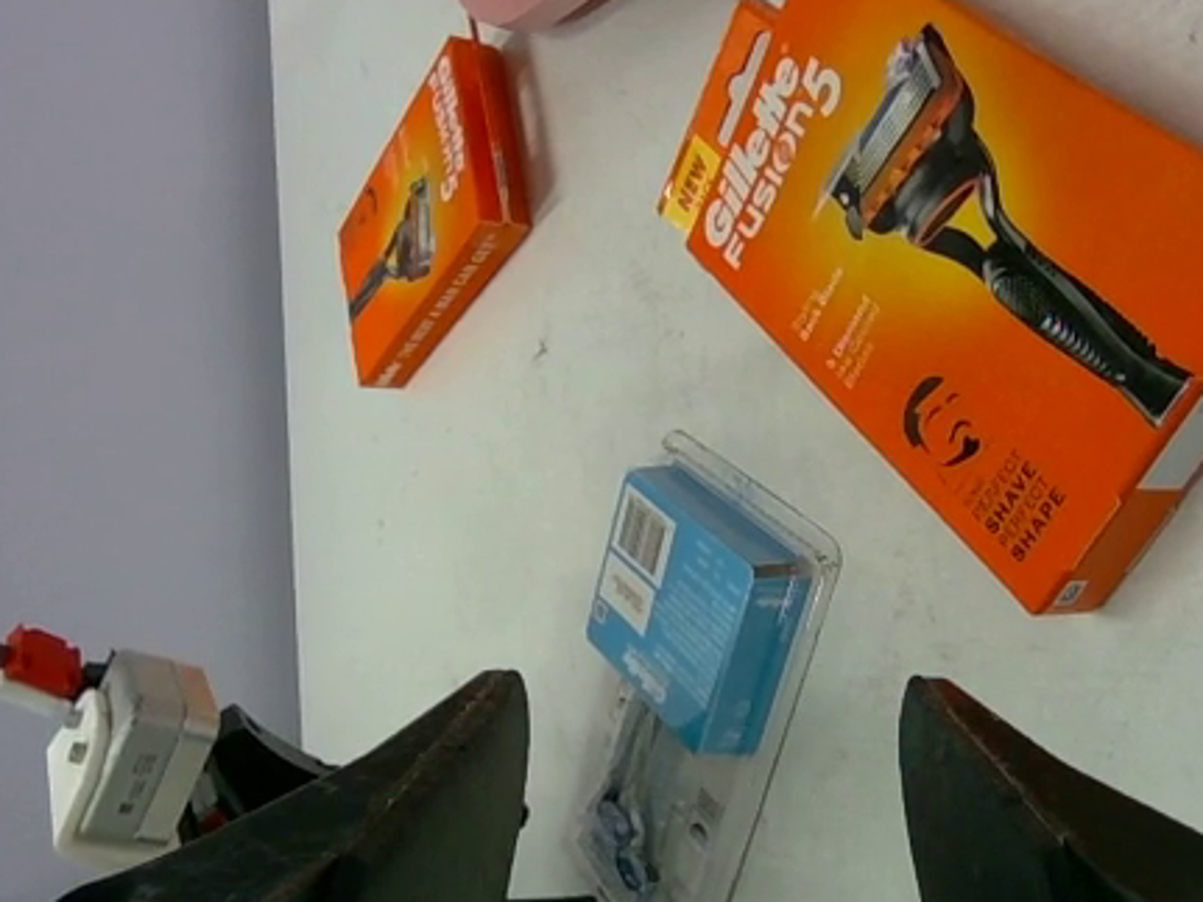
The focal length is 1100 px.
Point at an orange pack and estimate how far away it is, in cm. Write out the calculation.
Position in the image: (1034, 291)
Endpoints: (860, 428), (1071, 76)
Size in pixels = √((1071 − 860)² + (428 − 76)²) = 410 px
Real size ≈ 9.6 cm
Depth = focal length × real size / size in pixels = 1100 × 9.6 / 410 = 25.8 cm
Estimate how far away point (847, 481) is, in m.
0.332
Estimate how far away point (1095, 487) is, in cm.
23.3
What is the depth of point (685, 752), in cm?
40.1
